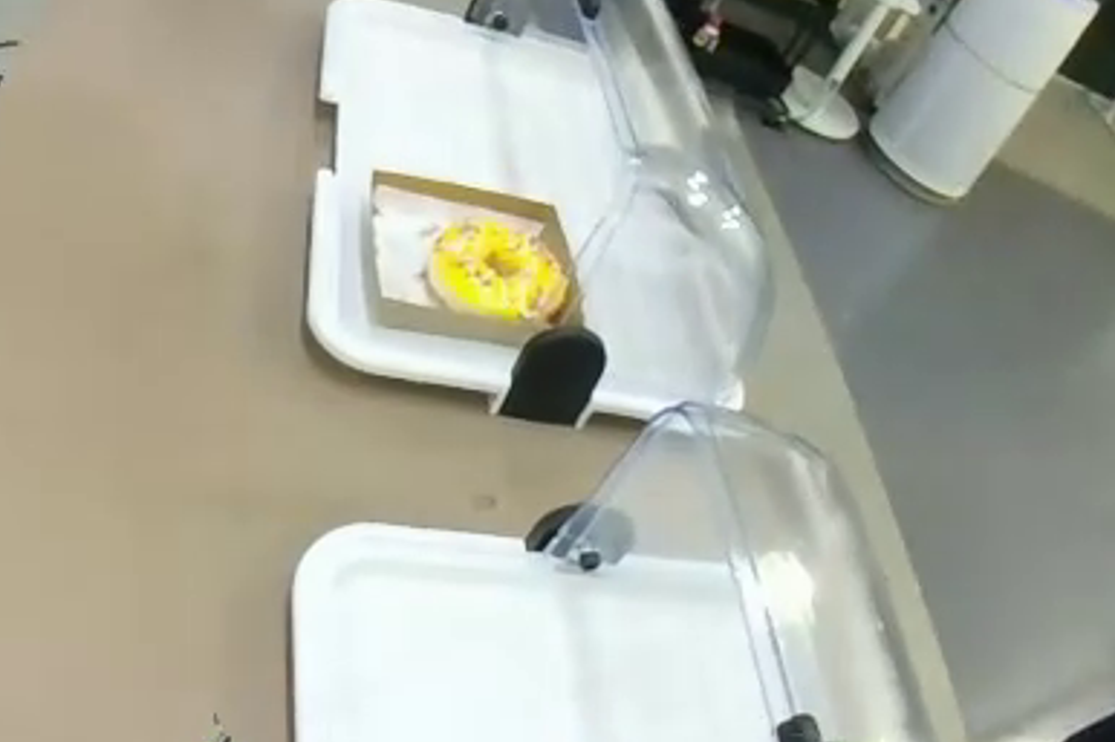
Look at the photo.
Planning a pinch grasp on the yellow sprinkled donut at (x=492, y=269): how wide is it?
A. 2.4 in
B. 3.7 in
B.
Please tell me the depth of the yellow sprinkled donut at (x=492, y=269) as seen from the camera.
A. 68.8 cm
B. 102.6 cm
A.
